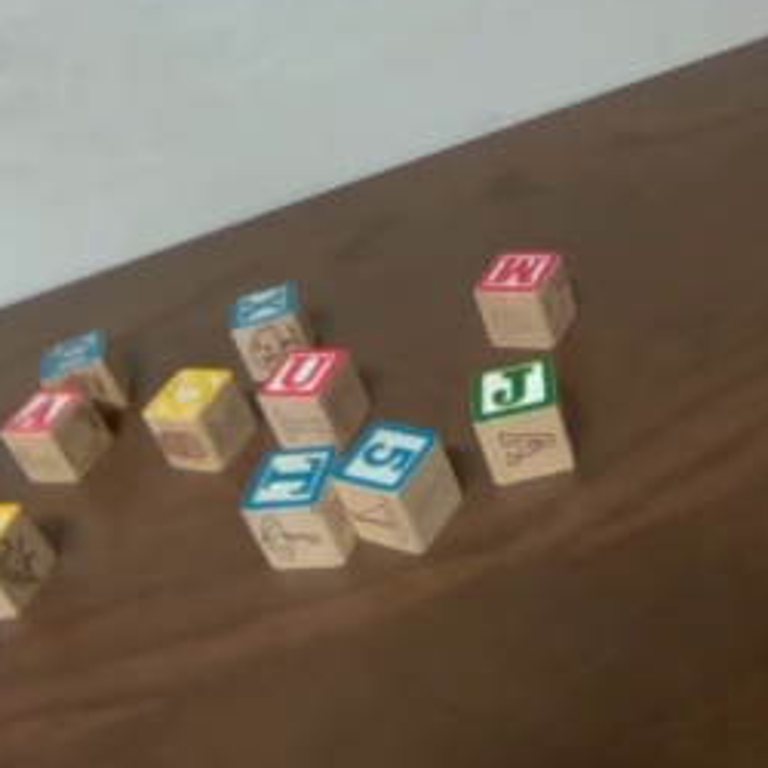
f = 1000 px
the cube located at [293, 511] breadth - 3.4 centimeters.
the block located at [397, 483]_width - 4.0 centimeters.
